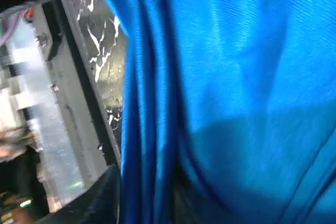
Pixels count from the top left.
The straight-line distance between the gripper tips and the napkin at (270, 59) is 8.2 cm.
